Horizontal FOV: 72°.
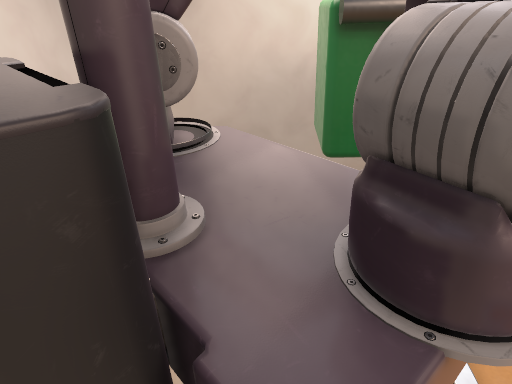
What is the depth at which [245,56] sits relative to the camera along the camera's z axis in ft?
8.152

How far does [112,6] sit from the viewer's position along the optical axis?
7.82 inches

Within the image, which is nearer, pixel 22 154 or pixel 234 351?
pixel 22 154

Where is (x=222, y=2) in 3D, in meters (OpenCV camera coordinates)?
(-0.222, -1.254, 2.334)

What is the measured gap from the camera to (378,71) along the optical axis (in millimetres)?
183

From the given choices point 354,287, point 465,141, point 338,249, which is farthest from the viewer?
point 338,249

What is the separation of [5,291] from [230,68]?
257.4 centimetres

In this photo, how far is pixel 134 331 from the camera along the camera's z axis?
17.3cm

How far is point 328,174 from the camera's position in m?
0.369

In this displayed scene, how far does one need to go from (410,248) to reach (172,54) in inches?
12.99

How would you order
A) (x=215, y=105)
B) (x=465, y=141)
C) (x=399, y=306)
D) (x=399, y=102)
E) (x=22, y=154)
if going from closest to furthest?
(x=22, y=154) → (x=465, y=141) → (x=399, y=102) → (x=399, y=306) → (x=215, y=105)

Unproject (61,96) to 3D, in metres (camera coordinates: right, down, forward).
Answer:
(-0.076, -0.037, 0.138)

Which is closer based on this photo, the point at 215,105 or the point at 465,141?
the point at 465,141

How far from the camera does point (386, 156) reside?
0.640 feet

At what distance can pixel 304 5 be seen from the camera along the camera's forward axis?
231.6 cm

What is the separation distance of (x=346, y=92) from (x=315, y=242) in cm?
122.8

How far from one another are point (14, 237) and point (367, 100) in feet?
0.561

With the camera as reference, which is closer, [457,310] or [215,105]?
[457,310]

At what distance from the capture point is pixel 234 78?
2.559 meters

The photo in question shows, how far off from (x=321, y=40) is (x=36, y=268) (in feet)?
5.166

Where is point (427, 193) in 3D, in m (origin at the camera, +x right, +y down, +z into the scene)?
(0.086, 0.001, 0.178)

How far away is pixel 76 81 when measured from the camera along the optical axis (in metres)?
2.041

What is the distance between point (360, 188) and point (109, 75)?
16.5 centimetres
